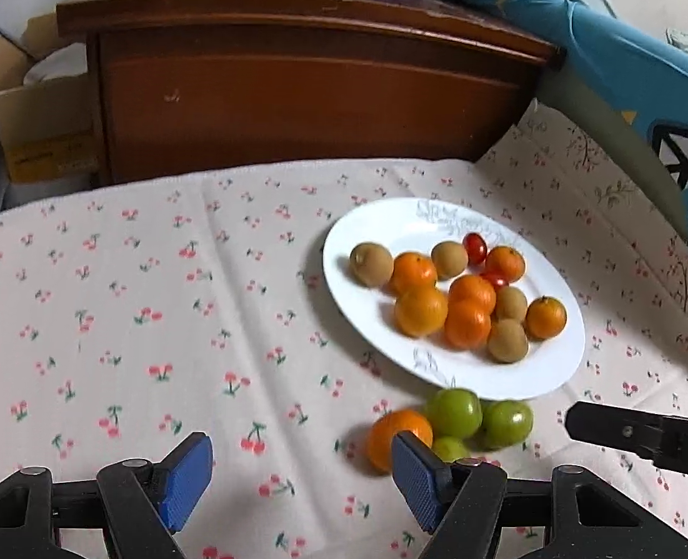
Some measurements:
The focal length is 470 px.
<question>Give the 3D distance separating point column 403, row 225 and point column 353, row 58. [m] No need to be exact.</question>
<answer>roughly 0.16 m</answer>
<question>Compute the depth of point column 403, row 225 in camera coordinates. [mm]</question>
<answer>377 mm or so.</answer>
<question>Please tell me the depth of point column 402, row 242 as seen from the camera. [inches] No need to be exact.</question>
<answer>Roughly 14 in from the viewpoint.</answer>
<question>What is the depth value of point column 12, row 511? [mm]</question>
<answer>Roughly 67 mm.</answer>
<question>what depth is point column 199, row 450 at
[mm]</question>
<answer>116 mm from the camera.</answer>
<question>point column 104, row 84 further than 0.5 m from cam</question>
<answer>no</answer>
